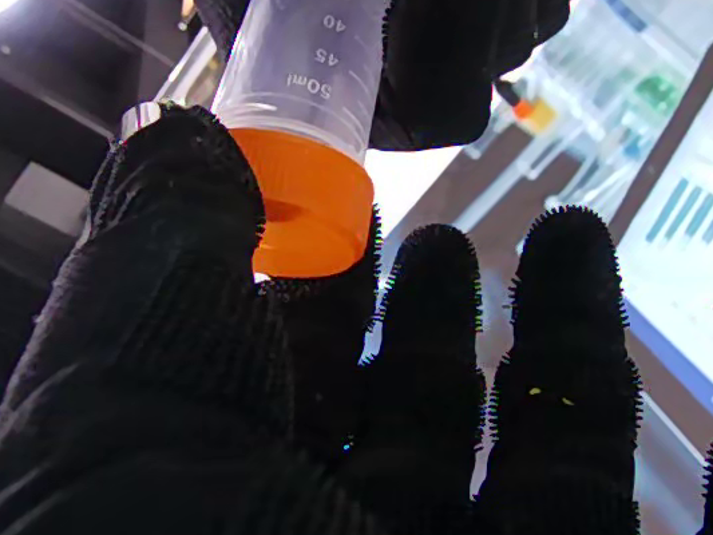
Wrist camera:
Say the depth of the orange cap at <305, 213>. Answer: 12.6 centimeters
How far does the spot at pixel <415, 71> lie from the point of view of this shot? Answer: 15.4 centimeters
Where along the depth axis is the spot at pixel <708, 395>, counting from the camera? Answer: 63.9 centimeters
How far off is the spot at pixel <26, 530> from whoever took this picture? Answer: 6.1 centimeters
